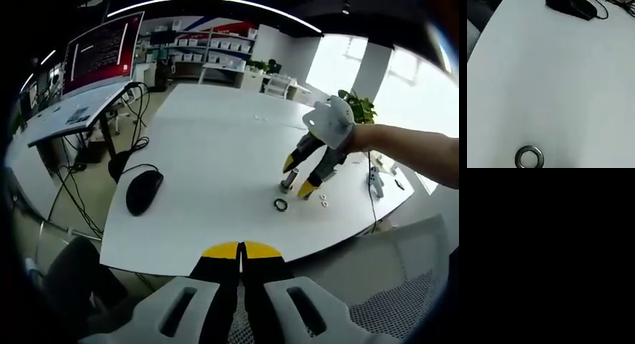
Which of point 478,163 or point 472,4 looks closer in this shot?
point 478,163

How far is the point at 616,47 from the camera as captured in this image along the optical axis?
0.258 meters

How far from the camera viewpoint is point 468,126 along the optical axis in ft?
0.570

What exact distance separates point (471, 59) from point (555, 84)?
153mm

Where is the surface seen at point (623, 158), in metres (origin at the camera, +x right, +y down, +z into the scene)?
(0.106, 0.100, 0.166)

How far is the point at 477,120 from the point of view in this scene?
0.585 feet

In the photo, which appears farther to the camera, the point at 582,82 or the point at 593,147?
the point at 582,82

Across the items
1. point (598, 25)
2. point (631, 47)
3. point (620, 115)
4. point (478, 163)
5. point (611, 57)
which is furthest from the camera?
point (598, 25)

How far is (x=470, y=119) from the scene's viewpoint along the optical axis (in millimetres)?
178

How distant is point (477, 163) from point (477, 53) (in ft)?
0.599

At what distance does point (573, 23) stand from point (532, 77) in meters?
0.152

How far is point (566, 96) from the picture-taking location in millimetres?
203

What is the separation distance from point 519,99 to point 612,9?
1.108ft

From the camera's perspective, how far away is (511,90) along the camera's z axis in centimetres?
20.3

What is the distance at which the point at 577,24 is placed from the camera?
0.915 ft

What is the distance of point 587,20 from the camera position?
0.286 meters

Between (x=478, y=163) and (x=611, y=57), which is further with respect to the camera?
(x=611, y=57)

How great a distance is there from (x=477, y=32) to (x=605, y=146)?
303mm

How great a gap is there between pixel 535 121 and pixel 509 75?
0.264 feet

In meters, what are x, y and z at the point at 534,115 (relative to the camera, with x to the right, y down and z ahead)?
(-0.022, 0.041, 0.188)

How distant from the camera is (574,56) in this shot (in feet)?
0.777

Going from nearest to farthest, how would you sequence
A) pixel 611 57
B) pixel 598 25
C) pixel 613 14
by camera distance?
pixel 611 57 → pixel 598 25 → pixel 613 14

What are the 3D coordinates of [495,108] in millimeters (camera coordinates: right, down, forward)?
(-77, 32, 188)
